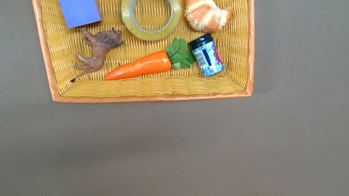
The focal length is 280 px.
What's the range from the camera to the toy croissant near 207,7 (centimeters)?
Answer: around 52.6 centimeters
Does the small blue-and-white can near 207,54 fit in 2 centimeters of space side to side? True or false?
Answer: false
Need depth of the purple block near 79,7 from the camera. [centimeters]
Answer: around 50.0 centimeters
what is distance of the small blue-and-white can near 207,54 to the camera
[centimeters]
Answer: around 54.1 centimeters
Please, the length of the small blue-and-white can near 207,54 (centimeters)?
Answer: around 7.8 centimeters
